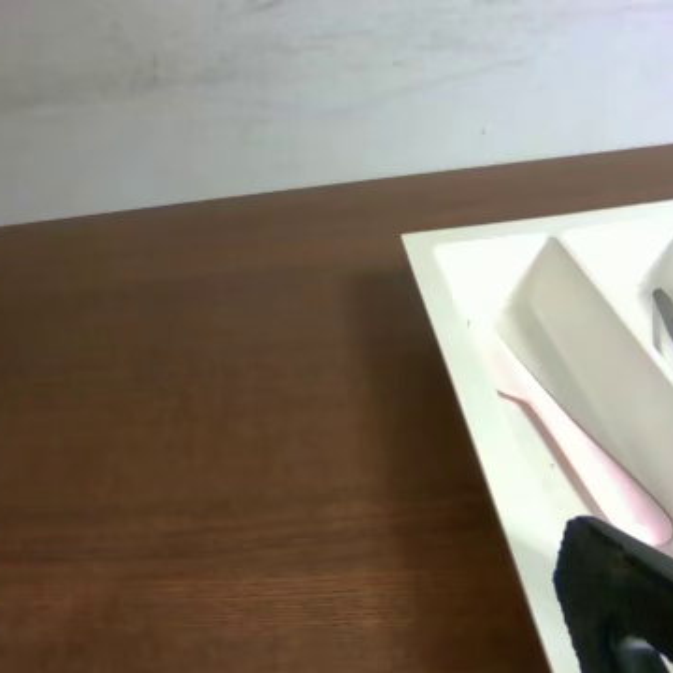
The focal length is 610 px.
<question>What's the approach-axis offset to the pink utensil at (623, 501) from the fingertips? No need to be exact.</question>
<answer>0.14 meters</answer>
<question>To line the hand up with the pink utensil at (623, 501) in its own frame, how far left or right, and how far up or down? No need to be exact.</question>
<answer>right 0.16 meters, down 0.11 meters</answer>
